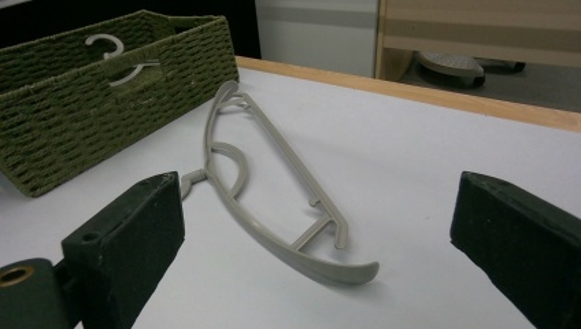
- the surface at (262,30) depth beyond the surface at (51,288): 1741 millimetres
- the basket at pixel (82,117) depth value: 379 millimetres
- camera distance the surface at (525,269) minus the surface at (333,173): -280 millimetres
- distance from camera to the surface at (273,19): 1707 millimetres
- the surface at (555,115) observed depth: 404 millimetres
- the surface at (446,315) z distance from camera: 214 millimetres
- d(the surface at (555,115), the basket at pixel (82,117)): 628 millimetres
